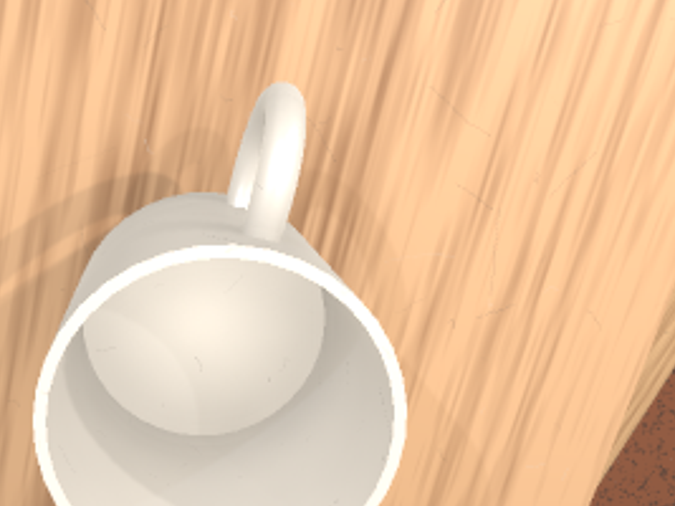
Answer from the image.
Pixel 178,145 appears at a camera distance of 26.4 cm.
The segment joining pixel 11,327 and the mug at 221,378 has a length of 7.5 cm.
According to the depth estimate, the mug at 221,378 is 27.9 cm from the camera.
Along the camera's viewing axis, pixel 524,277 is 29.8 cm out.
